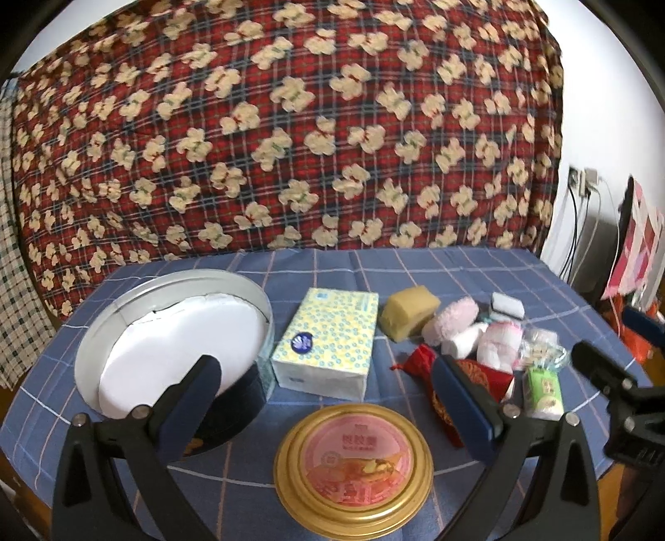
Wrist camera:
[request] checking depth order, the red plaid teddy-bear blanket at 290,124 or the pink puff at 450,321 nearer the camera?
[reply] The pink puff
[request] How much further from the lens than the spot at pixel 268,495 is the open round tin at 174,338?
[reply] 15.6 centimeters
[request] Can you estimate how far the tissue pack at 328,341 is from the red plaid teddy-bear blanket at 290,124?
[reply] 38.8 centimeters
